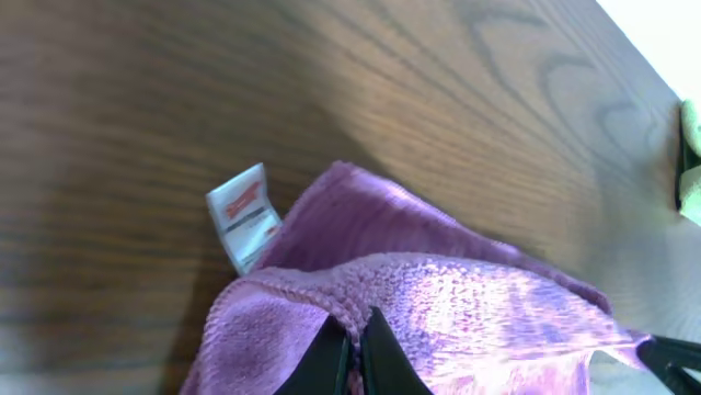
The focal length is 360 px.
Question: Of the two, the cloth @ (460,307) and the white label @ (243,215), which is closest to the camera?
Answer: white label

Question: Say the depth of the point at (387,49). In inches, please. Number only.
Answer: 6.8

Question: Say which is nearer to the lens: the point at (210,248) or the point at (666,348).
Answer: point at (210,248)

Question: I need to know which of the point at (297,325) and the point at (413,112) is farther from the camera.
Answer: point at (413,112)

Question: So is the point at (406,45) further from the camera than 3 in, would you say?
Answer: Yep

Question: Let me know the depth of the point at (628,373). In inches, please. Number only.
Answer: 14.2

